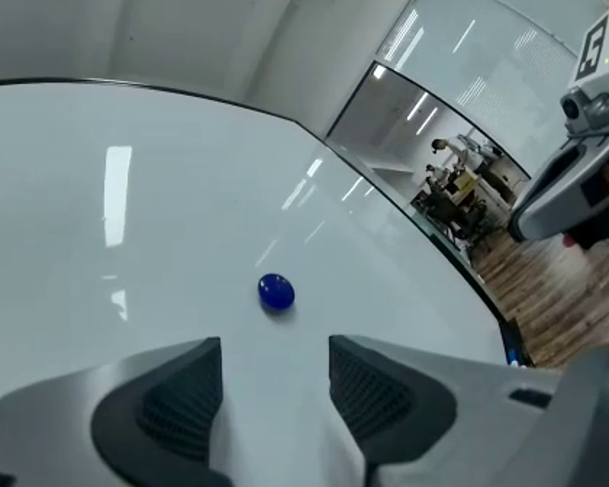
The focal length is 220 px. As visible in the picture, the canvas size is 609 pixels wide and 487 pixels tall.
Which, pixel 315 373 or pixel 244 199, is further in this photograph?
pixel 244 199

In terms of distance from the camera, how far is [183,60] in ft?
4.84

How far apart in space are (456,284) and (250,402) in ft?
1.72

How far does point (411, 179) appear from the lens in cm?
285.1

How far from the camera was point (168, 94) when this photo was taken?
1.104ft

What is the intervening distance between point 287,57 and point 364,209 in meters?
2.62

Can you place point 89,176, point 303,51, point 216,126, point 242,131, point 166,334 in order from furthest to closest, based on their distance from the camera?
point 303,51
point 242,131
point 216,126
point 89,176
point 166,334

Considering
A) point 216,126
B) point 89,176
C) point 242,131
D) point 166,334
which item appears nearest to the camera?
point 166,334

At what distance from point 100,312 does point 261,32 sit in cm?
285.7

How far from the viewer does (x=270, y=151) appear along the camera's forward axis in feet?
1.25

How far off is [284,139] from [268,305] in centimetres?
43.3

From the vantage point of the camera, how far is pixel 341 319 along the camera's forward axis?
19.9 cm

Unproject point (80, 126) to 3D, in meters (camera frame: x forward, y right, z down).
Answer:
(0.159, -0.257, -0.137)

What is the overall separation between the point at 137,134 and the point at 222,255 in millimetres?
204

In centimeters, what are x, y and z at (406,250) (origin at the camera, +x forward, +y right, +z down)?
(41.5, 19.9, 1.3)

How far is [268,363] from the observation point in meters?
0.13

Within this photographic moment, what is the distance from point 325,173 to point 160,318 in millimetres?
416

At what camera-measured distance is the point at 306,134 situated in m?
0.64

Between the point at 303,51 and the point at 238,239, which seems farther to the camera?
the point at 303,51

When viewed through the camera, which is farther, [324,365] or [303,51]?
[303,51]

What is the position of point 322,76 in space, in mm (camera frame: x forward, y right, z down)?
(1994, 235, -1766)

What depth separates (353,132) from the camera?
2443mm

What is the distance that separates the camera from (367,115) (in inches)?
90.86
